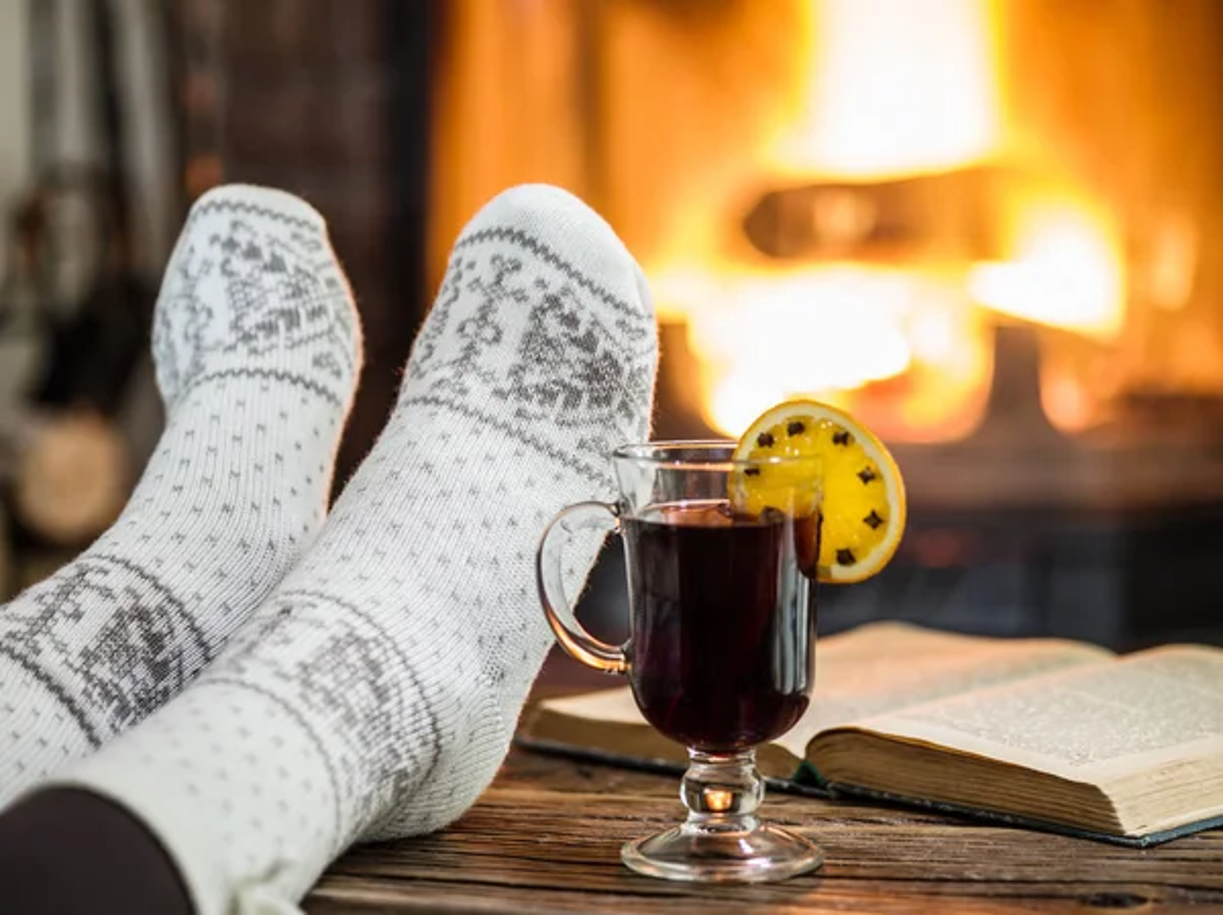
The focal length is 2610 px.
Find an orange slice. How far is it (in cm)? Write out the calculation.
Position in the image: (842, 483)
Edge pixels: (761, 416), (893, 553)
Apparent size = sqrt((893 - 761)^2 + (553 - 416)^2) = 190 px
Physical size ≈ 6.5 cm
Distance from the camera = focal length * physical size / apparent size = 2610 * 6.5 / 190 = 89.3 cm
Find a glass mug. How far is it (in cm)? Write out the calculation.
Position in the image: (708, 638)
Edge pixels: (683, 443), (732, 879)
Apparent size = sqrt((732 - 683)^2 + (879 - 443)^2) = 439 px
Physical size ≈ 14.5 cm
Distance from the camera = focal length * physical size / apparent size = 2610 * 14.5 / 439 = 86.2 cm
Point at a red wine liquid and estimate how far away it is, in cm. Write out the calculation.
Position in the image: (720, 622)
Edge pixels: (708, 502), (734, 750)
Apparent size = sqrt((734 - 708)^2 + (750 - 502)^2) = 249 px
Physical size ≈ 8.2 cm
Distance from the camera = focal length * physical size / apparent size = 2610 * 8.2 / 249 = 86.0 cm
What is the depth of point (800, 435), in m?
0.894
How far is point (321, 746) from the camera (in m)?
0.839
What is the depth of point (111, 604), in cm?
94.9
